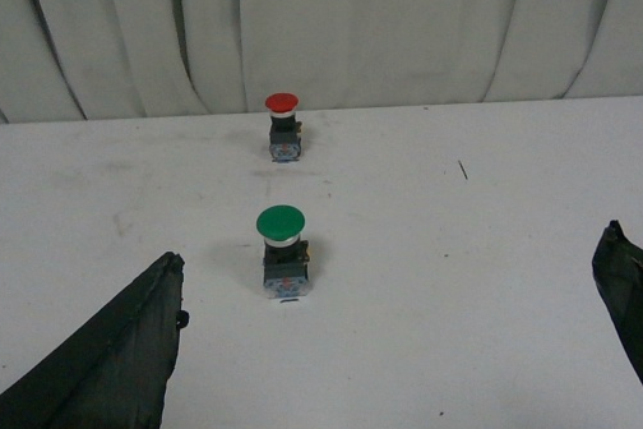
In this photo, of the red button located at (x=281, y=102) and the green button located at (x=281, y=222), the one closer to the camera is the green button.
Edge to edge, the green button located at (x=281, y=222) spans four centimetres.
